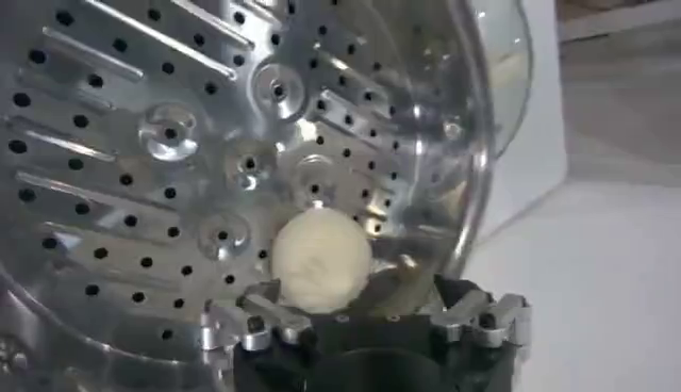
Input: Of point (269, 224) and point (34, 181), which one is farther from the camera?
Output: point (269, 224)
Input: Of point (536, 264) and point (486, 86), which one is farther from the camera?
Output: point (536, 264)
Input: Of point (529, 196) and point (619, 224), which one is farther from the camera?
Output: point (529, 196)
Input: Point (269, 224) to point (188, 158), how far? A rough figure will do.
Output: 7 centimeters
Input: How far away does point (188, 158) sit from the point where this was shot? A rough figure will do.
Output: 22 centimeters
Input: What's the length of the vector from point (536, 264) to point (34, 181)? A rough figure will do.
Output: 57 centimeters
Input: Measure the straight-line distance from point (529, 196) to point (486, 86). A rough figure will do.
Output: 44 centimeters
